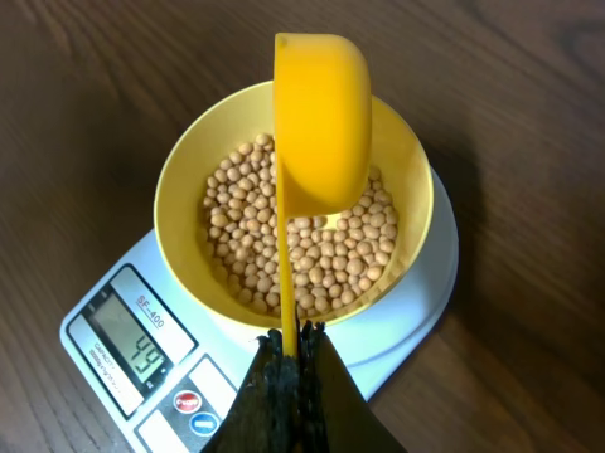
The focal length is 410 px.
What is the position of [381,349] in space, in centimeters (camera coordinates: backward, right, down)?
(-19.3, 3.7, 5.7)

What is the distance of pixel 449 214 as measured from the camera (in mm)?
213

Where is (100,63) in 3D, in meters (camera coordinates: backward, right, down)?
(-0.327, -0.167, -0.134)

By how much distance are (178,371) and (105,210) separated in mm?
129

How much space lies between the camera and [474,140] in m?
0.266

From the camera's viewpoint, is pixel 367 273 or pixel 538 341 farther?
pixel 538 341

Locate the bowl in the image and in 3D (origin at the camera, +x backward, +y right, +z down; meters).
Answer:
[180,178], at (-0.191, -0.058, -0.023)

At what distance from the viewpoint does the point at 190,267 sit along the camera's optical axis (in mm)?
178

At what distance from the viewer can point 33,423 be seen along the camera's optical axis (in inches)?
9.03

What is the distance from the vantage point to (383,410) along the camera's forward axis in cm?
21.5

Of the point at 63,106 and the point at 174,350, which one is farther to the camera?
the point at 63,106

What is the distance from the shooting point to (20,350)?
0.246 m

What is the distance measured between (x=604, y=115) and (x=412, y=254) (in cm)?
20.0

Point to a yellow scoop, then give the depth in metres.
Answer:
[322, 126], 0.123 metres

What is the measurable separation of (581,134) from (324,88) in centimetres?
21.7

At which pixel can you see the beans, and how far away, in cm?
(251, 239), 20.0 cm

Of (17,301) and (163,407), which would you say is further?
(17,301)

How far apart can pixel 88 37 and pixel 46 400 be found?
0.947ft

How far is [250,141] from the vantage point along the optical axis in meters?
0.213

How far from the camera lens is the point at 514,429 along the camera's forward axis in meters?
0.206
